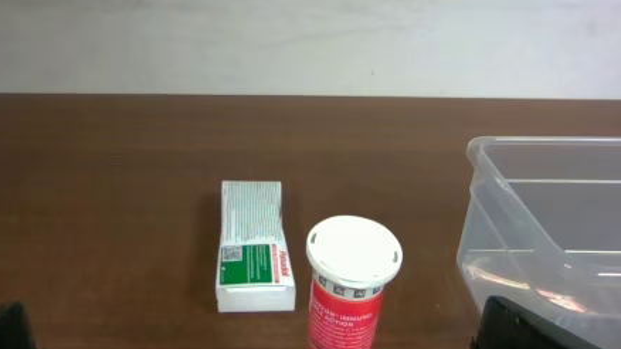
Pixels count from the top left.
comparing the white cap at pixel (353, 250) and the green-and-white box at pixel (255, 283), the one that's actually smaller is the white cap.
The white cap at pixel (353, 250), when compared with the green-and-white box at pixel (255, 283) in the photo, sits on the right.
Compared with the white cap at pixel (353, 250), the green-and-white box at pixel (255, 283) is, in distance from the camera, farther.
